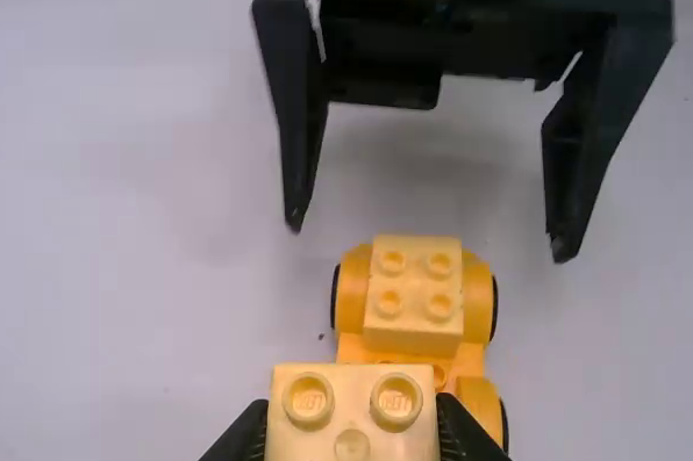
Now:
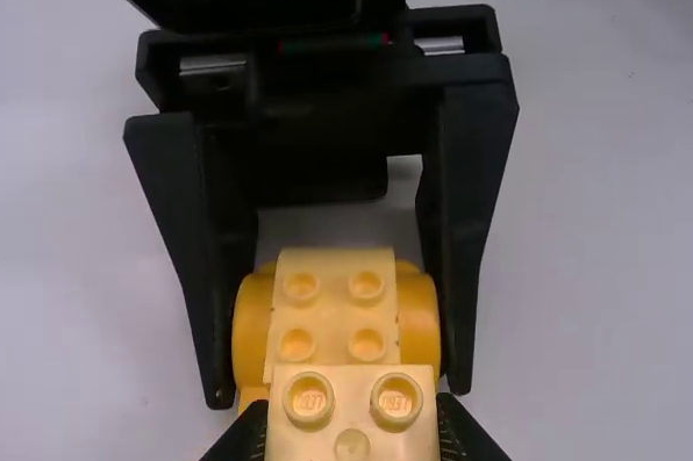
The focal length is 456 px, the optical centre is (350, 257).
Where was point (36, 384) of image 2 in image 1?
[187, 310]
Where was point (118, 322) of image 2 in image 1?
[244, 271]
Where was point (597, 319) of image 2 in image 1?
[625, 303]
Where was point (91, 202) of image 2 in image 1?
[220, 179]
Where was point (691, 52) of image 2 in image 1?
out of view
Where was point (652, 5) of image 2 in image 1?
out of view
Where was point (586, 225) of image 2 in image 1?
[625, 227]
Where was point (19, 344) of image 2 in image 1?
[173, 281]
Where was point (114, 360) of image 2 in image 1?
[243, 298]
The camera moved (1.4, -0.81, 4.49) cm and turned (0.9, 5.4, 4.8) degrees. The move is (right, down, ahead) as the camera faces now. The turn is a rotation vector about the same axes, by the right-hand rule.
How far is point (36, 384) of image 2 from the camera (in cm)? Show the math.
Same point in image 1: (187, 310)
Lens distortion: small
With the camera's turn undone = (187, 310) rotated by (-0.9, -5.4, -4.8) degrees = (142, 335)
Shift in x = 142 - 36 = 106 px
Pixels from centre = 142 - 350 = -208 px
Depth = (focal length * move right - pixels from centre * move ahead) / shift = (456 * 1.4 - (-208) * 4.49) / 106 = (638.4 - (-933.92)) / 106 = 1572.32 / 106 = 14.8 cm
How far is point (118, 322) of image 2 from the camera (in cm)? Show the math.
Same point in image 1: (244, 271)
Lens distortion: small
With the camera's turn undone = (244, 271) rotated by (-0.9, -5.4, -4.8) degrees = (199, 290)
Shift in x = 199 - 118 = 81 px
Pixels from centre = 199 - 350 = -151 px
Depth = (focal length * move right - pixels from centre * move ahead) / shift = (456 * 1.4 - (-151) * 4.49) / 81 = (638.4 - (-677.99)) / 81 = 1316.39 / 81 = 16.3 cm
